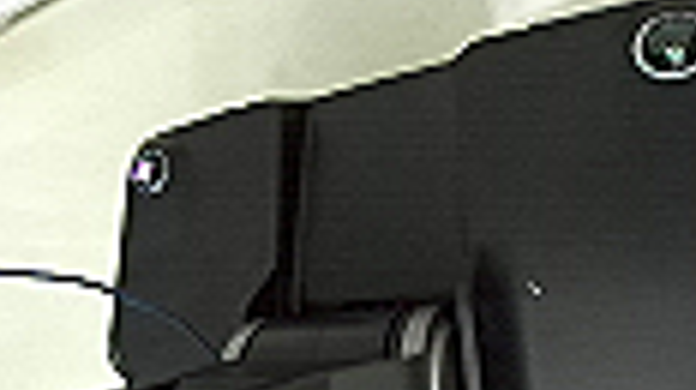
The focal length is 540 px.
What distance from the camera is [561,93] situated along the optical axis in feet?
1.399

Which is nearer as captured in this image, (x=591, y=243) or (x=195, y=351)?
(x=591, y=243)

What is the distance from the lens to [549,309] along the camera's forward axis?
1.292ft

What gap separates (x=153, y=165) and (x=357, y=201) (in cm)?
24.9

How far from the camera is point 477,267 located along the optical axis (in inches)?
16.55

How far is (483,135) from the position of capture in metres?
0.446

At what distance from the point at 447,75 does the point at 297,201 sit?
0.200m

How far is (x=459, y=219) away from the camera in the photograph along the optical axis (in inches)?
18.60

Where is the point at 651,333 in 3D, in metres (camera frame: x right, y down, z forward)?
(0.212, 0.097, 0.366)

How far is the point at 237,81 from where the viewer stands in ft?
3.160

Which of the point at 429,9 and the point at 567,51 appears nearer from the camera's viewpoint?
the point at 567,51

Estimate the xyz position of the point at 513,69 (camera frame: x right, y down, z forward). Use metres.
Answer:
(0.139, -0.106, 0.448)

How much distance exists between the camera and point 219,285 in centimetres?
56.1

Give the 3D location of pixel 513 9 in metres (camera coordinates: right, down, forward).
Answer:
(0.233, -0.263, 0.754)

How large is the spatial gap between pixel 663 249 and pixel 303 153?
0.359 m

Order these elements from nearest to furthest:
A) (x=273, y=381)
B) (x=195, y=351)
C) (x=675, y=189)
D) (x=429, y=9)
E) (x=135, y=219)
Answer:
(x=273, y=381) < (x=675, y=189) < (x=195, y=351) < (x=135, y=219) < (x=429, y=9)

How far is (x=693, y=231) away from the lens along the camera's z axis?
36.9 centimetres

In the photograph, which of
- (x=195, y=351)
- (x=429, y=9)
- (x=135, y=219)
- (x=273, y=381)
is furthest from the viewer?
(x=429, y=9)

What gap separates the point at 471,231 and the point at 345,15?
0.560m

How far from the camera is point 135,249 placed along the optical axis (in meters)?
0.640

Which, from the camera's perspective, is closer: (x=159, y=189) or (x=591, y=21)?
(x=591, y=21)

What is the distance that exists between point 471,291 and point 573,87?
183 mm

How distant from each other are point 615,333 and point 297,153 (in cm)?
35.3
